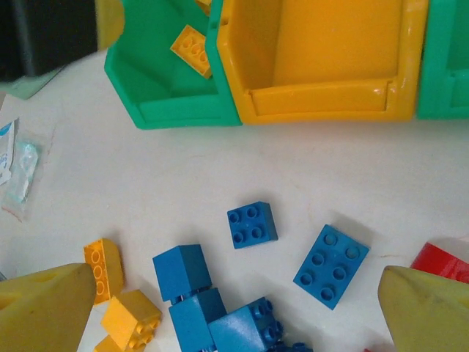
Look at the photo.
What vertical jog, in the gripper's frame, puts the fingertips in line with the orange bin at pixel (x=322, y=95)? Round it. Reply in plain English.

The up/down offset of the orange bin at pixel (x=322, y=95) from the tool axis, in the gripper frame, is 3 cm up.

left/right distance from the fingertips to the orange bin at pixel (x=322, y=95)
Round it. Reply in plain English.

Relative to the jaws, the side-to-side position of the orange bin at pixel (x=322, y=95) is 6 cm to the right.

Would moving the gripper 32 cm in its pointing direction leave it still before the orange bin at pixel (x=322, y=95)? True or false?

False

